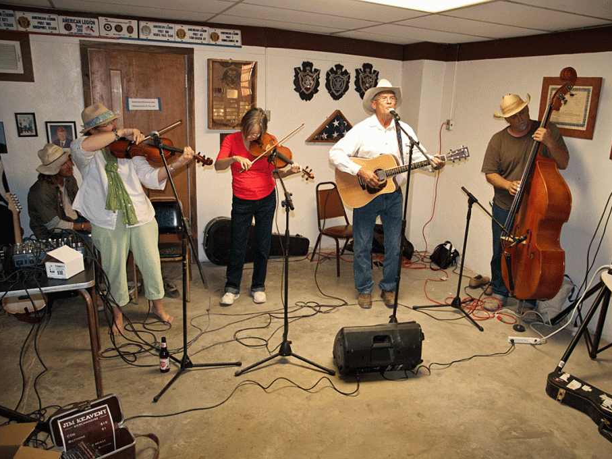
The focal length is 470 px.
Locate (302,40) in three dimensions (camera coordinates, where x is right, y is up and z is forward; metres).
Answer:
(-0.03, 2.00, 4.94)

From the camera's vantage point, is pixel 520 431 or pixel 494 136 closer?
pixel 520 431

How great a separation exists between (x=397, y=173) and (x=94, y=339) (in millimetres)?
2413

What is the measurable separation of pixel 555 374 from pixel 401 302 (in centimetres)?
145

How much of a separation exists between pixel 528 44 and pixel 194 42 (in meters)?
3.13

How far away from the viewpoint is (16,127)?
4212 millimetres

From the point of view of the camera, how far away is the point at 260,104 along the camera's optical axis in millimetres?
4922

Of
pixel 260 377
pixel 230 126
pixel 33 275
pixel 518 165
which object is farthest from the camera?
pixel 230 126

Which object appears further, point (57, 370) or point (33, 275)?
point (57, 370)

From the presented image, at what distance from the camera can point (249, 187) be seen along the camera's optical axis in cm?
374

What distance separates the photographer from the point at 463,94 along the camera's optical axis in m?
5.00

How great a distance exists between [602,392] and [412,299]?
1.72m

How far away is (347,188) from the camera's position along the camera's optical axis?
12.8 feet

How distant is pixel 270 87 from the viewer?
4.92m

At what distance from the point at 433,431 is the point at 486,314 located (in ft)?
5.54

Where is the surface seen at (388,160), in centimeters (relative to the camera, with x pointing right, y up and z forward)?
(67, 55, 373)

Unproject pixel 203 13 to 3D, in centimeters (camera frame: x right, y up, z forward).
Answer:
(-88, 185, 402)

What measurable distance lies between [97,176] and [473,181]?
3.63 meters

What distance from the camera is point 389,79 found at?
17.8ft

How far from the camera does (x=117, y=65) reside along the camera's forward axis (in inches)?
174

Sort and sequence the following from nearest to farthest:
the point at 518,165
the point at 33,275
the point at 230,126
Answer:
the point at 33,275, the point at 518,165, the point at 230,126

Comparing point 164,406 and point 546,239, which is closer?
point 164,406

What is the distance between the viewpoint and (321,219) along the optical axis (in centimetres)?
515
